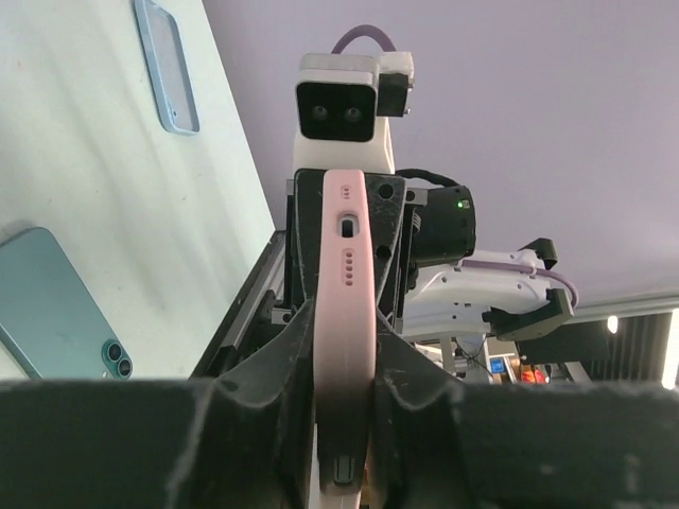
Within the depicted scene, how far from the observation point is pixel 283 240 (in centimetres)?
85.7

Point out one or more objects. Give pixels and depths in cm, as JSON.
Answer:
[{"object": "pink phone case", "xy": [347, 298], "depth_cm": 9.7}]

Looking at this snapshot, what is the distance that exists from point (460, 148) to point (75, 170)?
2.103ft

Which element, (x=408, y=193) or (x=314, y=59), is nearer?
(x=314, y=59)

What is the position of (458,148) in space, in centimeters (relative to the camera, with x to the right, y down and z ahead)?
(21.9, -20.6, 78.3)

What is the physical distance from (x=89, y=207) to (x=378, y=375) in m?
0.347

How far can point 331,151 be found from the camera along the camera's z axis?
0.787ft

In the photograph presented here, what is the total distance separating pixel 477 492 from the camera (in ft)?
0.113

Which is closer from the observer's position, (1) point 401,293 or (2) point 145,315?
(1) point 401,293

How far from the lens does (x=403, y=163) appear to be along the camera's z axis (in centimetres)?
80.7

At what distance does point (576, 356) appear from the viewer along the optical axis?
1036mm

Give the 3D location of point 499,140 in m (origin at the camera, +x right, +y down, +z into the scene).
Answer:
(0.290, -0.218, 0.768)

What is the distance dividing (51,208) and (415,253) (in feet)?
0.930

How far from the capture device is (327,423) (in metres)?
0.091

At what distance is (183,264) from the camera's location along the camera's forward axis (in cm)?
47.4

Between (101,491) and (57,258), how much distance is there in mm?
336

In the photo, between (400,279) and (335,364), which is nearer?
(335,364)

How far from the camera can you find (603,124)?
73.5 cm
